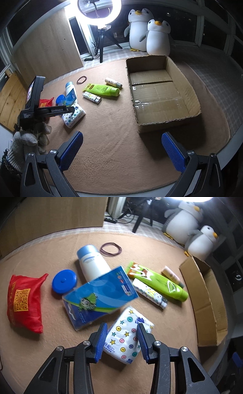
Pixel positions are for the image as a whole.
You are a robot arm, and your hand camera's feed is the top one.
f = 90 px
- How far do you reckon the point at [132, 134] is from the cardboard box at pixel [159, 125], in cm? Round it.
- 8 cm.
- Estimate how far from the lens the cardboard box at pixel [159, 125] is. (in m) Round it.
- 0.18 m.
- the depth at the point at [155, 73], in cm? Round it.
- 34 cm.
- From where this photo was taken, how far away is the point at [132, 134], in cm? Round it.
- 23 cm.
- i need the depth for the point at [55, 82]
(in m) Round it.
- 0.47 m.
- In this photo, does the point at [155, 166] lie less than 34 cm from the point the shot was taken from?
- Yes.
